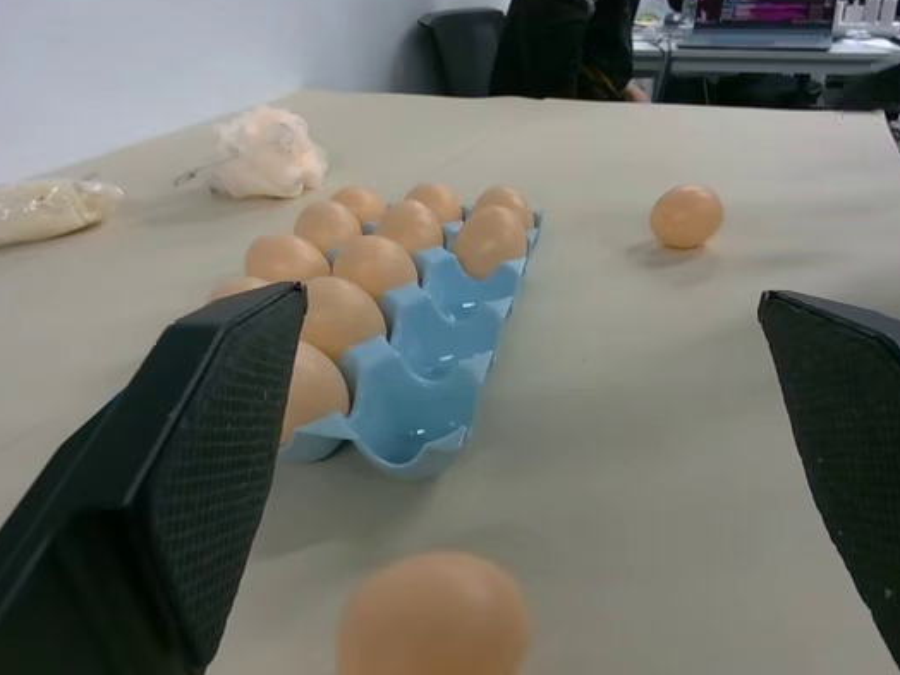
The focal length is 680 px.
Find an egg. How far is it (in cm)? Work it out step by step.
Position in the image: (442, 614)
Opposite edges: (344, 613), (529, 613)
Apparent size = 529 - 344 = 185 px
Physical size ~ 4.6 cm
Depth = focal length * physical size / apparent size = 680 * 4.6 / 185 = 16.9 cm
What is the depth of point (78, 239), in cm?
49.8
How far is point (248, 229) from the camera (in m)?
0.51
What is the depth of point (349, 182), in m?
0.60
